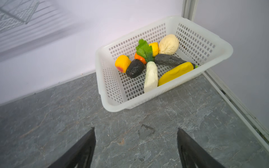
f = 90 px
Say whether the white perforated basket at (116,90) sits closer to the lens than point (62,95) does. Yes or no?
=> yes
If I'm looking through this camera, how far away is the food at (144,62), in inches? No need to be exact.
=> 14 in
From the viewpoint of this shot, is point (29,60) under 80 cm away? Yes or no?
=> yes
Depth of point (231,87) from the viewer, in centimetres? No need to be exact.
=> 30 cm
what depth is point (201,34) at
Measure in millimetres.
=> 297 mm
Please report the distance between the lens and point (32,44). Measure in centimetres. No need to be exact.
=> 36 cm
